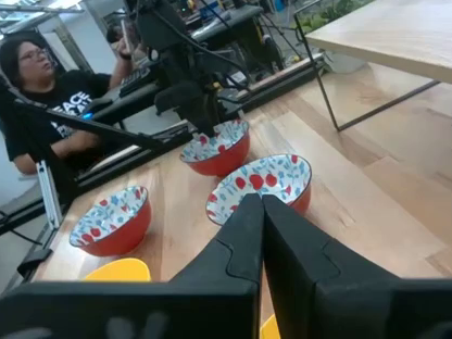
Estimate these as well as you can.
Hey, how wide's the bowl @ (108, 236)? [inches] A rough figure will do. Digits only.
4
